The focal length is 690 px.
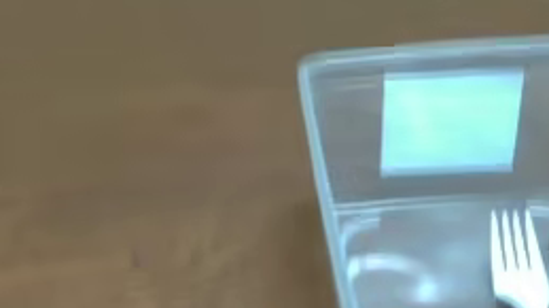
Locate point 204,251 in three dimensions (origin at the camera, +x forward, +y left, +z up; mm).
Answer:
(404, 41, -57)

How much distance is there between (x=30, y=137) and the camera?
0.549 meters

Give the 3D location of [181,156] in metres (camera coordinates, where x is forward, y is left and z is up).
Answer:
(0.507, 0.069, -0.002)

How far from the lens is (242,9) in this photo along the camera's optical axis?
59.1 cm

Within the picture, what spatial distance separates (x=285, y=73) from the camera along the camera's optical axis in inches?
24.46

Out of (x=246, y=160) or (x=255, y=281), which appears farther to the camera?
(x=246, y=160)

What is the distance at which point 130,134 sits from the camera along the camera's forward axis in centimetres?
54.3

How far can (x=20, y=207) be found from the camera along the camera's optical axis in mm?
457

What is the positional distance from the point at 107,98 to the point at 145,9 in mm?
85

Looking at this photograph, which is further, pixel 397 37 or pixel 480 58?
pixel 397 37

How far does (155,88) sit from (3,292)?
0.275 meters

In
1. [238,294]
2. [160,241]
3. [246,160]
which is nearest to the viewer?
[238,294]

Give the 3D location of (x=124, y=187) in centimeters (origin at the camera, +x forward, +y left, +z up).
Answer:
(47.2, 10.3, -2.3)

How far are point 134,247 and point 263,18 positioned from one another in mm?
263

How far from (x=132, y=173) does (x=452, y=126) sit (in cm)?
22.3

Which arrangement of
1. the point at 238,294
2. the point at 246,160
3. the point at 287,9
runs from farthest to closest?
the point at 287,9 > the point at 246,160 > the point at 238,294

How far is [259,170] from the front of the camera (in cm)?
48.2

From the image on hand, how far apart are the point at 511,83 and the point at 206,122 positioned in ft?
0.808

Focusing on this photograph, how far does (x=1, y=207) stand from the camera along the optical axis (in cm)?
45.8

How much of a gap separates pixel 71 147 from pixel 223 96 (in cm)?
13.8

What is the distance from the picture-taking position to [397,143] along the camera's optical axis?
412 millimetres

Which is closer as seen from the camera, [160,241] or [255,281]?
[255,281]

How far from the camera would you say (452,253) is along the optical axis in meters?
0.390
